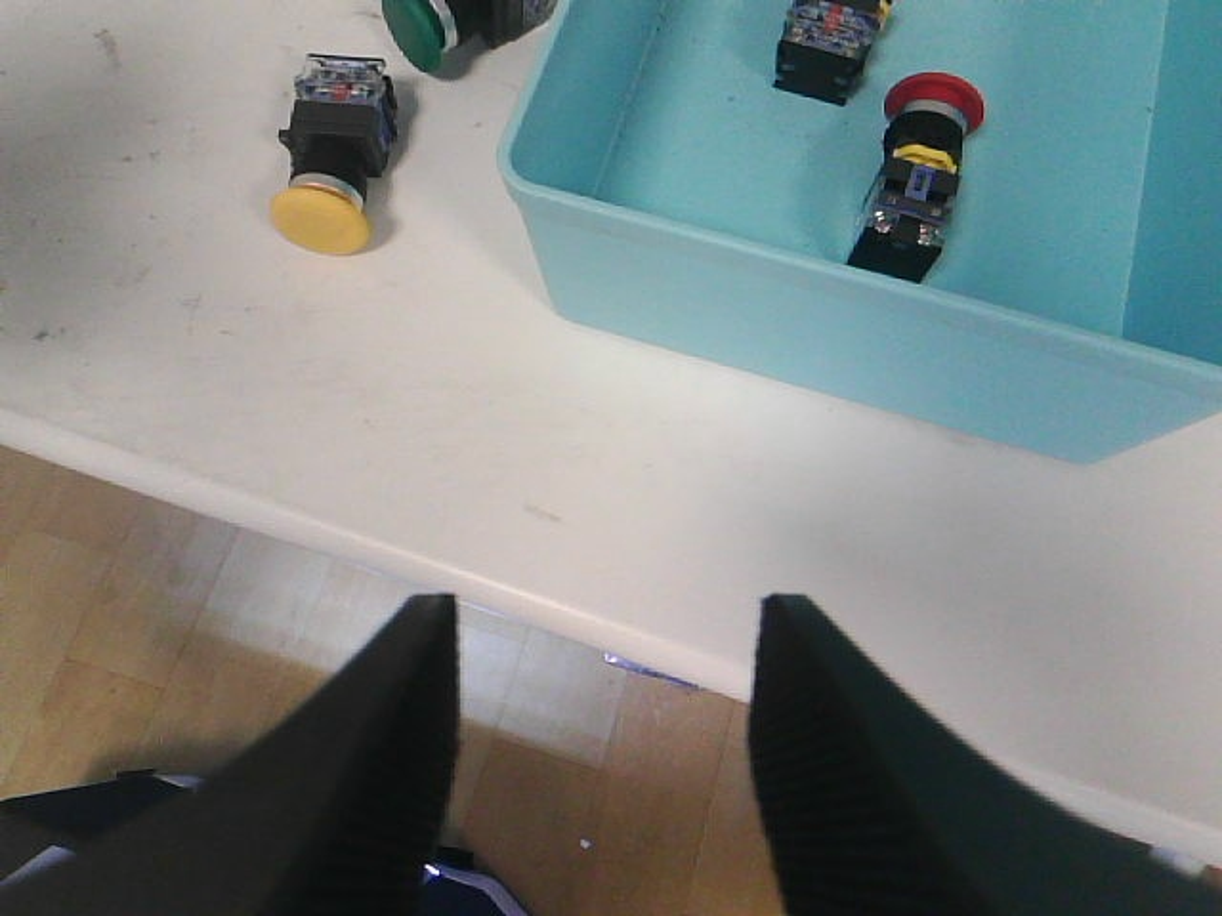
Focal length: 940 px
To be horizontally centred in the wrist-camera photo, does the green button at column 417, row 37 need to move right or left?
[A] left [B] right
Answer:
B
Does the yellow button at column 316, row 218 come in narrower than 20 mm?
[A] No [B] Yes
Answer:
A
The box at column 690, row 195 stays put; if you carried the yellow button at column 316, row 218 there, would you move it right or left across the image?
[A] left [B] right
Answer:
B
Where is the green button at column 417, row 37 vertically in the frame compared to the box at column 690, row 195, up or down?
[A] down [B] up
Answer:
B
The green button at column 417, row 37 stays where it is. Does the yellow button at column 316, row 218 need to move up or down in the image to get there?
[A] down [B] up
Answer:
B
